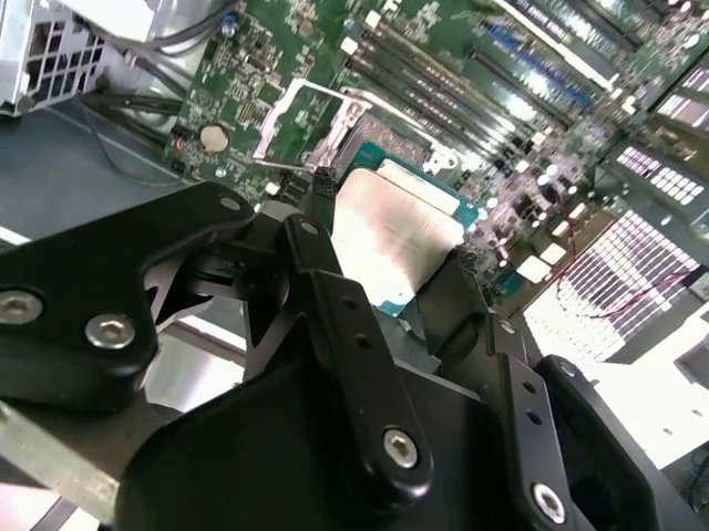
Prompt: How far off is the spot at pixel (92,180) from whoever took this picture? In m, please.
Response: around 0.278 m

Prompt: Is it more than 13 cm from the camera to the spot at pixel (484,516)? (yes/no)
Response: no

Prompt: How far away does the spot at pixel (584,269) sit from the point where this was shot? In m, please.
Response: around 0.396 m

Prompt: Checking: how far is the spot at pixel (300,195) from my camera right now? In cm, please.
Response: around 34.7 cm

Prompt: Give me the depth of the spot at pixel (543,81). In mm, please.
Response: around 302 mm

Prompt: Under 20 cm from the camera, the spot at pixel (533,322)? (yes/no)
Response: no

